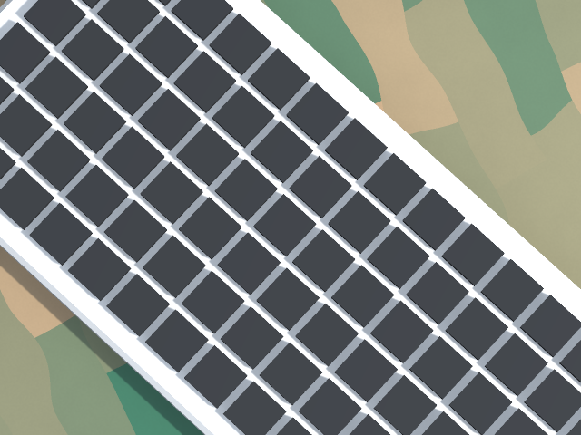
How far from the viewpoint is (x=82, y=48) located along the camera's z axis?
3.188 ft

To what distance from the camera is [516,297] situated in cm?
95.9

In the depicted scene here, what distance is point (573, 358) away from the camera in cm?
95.6

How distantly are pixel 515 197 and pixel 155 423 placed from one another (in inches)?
6.12

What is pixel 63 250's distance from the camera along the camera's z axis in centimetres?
96.1

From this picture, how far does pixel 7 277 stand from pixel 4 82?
71 millimetres

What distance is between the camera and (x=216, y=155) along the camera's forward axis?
0.966m

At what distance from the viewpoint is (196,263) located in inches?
37.81

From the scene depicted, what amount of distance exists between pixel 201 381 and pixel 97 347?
0.144 ft

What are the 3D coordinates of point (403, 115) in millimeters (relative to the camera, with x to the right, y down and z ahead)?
(42, -38, 986)

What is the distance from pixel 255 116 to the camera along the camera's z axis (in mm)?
968

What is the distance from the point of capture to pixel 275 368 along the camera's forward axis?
3.134 ft

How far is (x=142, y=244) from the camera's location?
0.961 m

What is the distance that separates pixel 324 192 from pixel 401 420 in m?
0.087

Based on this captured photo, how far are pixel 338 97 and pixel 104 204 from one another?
0.093 m

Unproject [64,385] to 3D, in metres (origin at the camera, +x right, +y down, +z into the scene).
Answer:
(-0.082, 0.061, 0.971)

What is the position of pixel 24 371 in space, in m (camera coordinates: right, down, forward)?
(-0.096, 0.056, 0.971)

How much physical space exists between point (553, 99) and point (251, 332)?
0.143 meters
